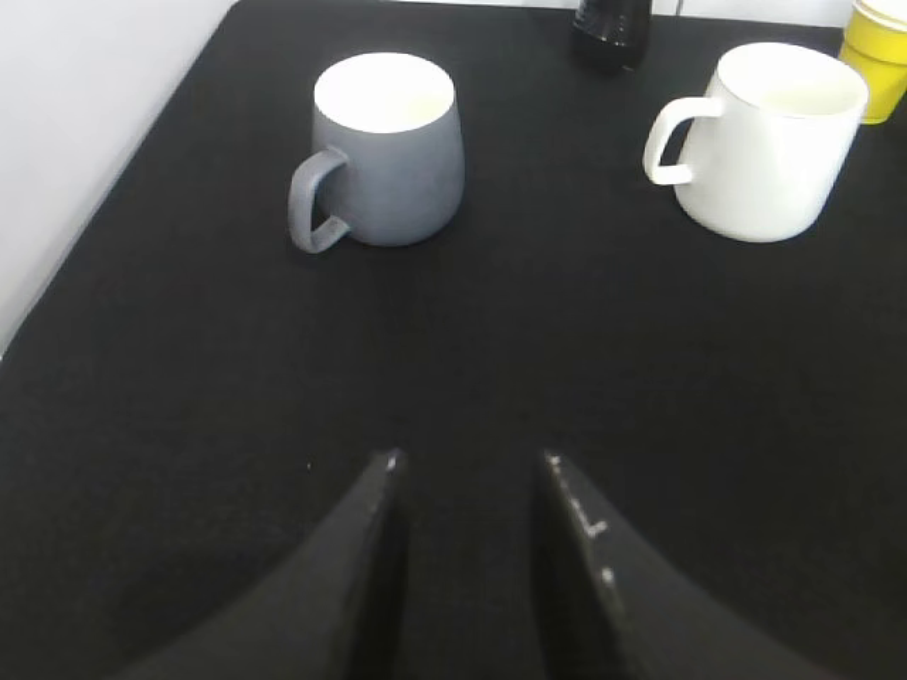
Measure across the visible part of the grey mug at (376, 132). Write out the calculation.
Real size ≈ 10.3 cm
Endpoints: (376, 53), (376, 245)
Apparent size = 245 − 53 = 192 px
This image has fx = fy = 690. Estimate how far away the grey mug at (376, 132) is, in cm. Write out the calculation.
Depth = focal length × real size ÷ apparent size = 690 × 10.3 ÷ 192 = 37.0 cm
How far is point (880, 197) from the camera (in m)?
0.452
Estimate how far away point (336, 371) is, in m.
0.340
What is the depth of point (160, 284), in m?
0.378
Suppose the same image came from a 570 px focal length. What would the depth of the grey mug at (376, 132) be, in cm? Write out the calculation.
Depth = focal length × real size ÷ apparent size = 570 × 10.3 ÷ 192 = 30.6 cm
